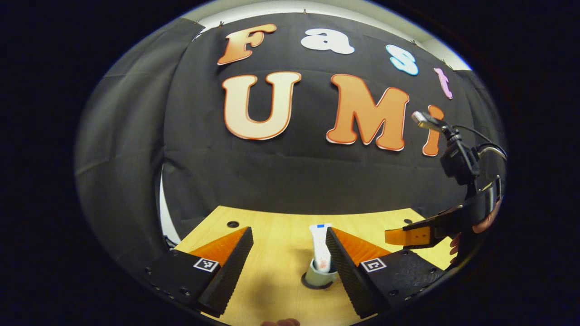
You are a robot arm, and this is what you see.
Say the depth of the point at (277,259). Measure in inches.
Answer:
Roughly 14.0 inches from the viewpoint.
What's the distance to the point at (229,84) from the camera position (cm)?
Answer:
The camera is 52.0 centimetres from the point at (229,84).
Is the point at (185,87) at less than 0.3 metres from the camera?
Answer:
no
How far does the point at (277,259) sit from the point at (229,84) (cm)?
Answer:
Straight line: 79.5 centimetres.
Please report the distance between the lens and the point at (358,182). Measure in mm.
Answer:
Looks like 605 millimetres.
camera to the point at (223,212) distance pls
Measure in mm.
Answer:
That's 598 millimetres.
